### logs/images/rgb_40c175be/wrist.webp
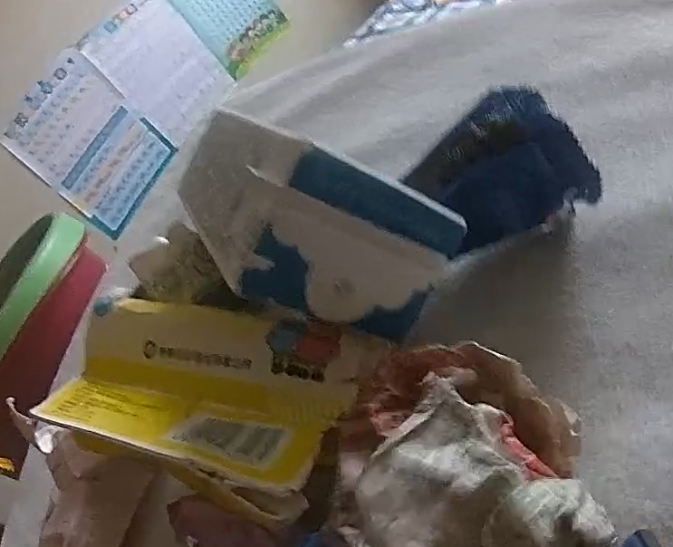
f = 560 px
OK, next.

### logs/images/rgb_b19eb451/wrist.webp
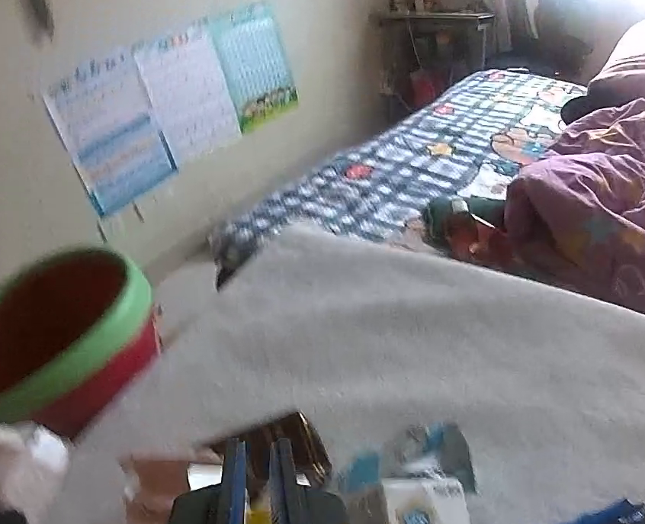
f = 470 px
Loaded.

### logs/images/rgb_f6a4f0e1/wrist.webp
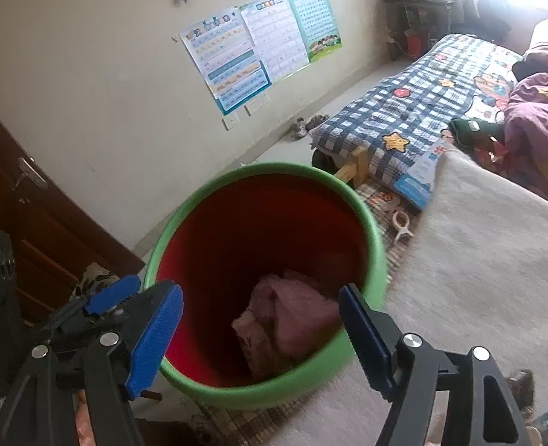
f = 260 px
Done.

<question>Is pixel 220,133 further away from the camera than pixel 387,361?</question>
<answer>yes</answer>
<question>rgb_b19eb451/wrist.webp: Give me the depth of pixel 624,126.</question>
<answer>99.9 centimetres</answer>
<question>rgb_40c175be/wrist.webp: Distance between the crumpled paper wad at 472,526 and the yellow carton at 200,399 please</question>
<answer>11.3 centimetres</answer>
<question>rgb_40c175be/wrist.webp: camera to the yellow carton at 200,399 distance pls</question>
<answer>18.1 centimetres</answer>
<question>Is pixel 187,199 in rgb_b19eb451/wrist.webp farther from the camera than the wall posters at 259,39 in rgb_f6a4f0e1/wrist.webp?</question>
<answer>yes</answer>
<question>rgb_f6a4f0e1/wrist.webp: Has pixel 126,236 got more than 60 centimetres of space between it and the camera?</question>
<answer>yes</answer>
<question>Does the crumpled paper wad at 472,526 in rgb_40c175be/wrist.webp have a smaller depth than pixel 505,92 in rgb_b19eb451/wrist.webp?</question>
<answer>yes</answer>
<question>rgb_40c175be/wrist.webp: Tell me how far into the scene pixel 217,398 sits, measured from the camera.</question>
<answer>17.9 centimetres</answer>
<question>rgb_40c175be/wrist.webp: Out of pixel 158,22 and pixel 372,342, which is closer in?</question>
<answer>pixel 372,342</answer>
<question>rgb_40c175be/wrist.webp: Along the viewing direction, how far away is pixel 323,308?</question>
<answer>17.0 centimetres</answer>
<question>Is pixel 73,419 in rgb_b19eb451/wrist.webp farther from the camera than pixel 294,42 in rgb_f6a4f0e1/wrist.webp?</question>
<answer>no</answer>
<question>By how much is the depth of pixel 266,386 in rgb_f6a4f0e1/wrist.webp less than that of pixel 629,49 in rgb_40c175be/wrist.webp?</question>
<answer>9.5 centimetres</answer>
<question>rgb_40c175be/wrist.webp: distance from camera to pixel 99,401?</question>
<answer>18.6 centimetres</answer>
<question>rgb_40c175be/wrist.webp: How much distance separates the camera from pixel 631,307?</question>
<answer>15.1 centimetres</answer>
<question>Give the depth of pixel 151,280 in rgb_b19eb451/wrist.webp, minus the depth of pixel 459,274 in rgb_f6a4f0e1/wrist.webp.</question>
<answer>170.1 centimetres</answer>
